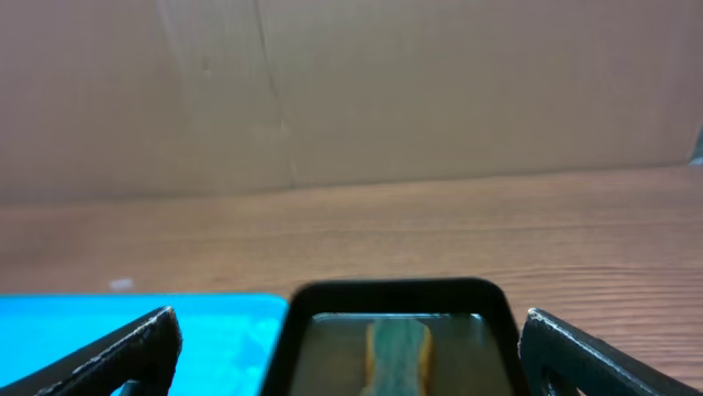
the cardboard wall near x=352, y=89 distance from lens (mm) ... 570
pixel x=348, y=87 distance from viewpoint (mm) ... 569
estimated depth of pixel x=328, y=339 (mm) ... 325
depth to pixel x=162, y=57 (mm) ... 569
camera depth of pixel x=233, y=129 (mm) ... 618
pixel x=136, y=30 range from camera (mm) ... 552
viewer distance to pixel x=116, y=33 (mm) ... 557
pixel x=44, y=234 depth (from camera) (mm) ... 605
